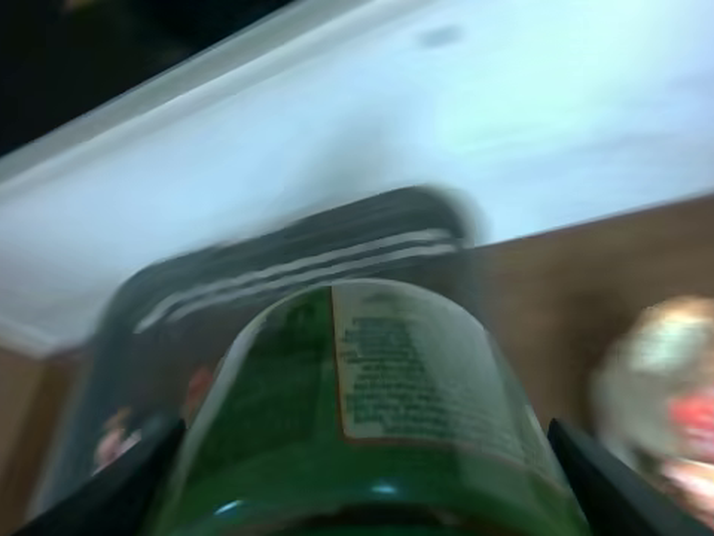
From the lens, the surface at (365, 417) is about 0.067 m away.
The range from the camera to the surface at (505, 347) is 0.598 m.
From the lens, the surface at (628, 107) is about 0.475 m away.
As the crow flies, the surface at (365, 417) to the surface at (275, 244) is 0.432 m.
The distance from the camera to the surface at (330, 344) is 0.080 m.
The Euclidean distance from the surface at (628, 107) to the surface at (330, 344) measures 0.514 m.
